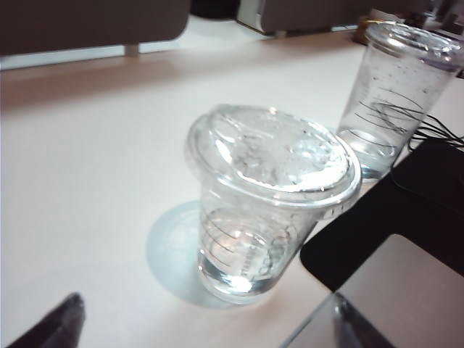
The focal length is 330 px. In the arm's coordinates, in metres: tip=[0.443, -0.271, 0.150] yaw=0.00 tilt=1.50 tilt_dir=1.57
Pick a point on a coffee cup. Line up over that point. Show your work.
Coffee cup: at (270, 204)
Going straight down, the gripper lands: below the picture
Error right in the picture ≈ 0.024 m
Error up in the picture ≈ 0.061 m
Picture right, in the arm's axes = (cos(yaw), sin(yaw)) = (cos(0.00), sin(0.00)) = (1.000, 0.000)
Picture up, in the arm's axes = (-sin(yaw), cos(yaw)) = (0.000, 1.000)
Move = error right × picture right + error up × picture up = 0.024 × (1.000, 0.000) + 0.061 × (0.000, 1.000) = (0.024, 0.061) m
Goal = tip + move = (0.443, -0.271) + (0.024, 0.061) = (0.467, -0.210) m
Distance to move = √(0.024² + 0.061²) = 0.066 m
Already lined up (within 0.02 m)? 0.066 ≥ 0.02, so no
